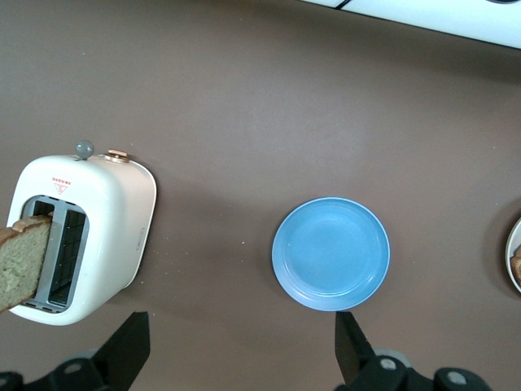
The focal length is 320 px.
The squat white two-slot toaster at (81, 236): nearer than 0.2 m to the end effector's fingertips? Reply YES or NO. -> NO.
